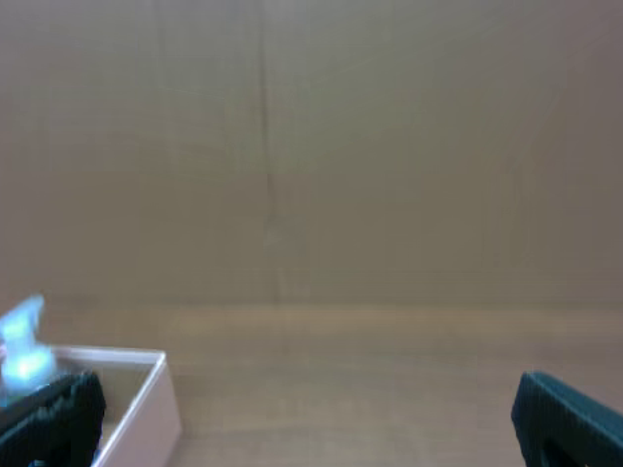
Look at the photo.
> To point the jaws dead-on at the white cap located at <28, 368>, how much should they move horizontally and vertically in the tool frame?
24.6cm to the left / 19.3cm down.
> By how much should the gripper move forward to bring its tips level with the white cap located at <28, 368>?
22.7cm.
